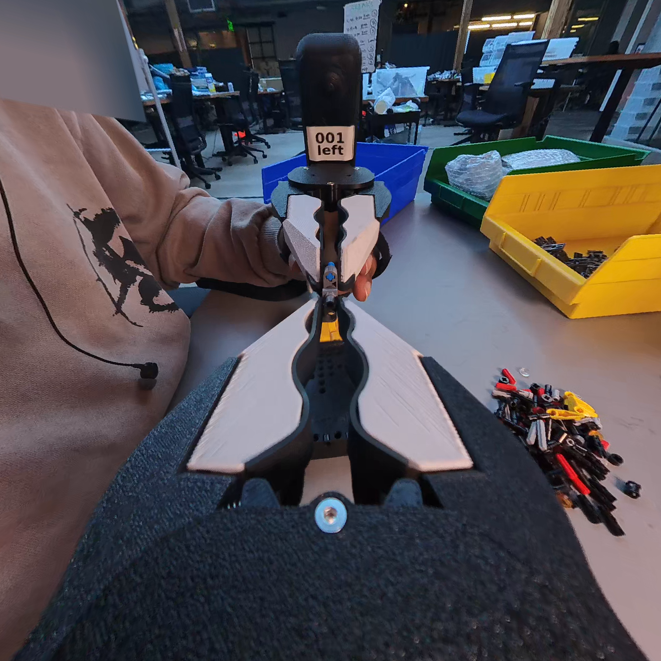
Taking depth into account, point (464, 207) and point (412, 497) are 56.2cm apart.
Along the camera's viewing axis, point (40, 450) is 16.2cm out.
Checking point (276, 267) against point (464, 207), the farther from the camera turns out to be point (464, 207).
